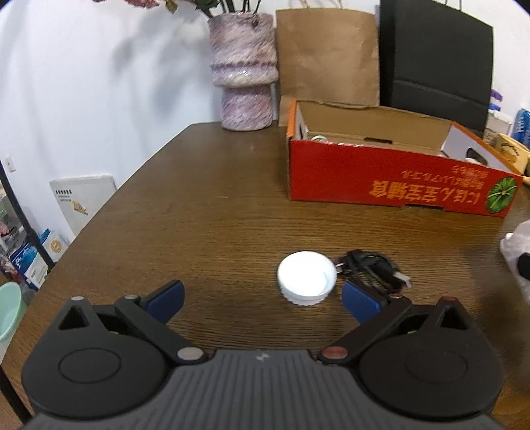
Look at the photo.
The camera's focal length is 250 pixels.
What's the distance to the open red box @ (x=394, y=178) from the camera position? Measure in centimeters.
22.9 cm
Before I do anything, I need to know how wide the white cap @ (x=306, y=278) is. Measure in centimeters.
4.2 cm
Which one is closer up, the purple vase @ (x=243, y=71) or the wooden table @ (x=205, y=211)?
The wooden table
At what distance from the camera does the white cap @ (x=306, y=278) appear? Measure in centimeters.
16.6 cm
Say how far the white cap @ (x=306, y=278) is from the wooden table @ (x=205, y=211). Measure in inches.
5.6 in
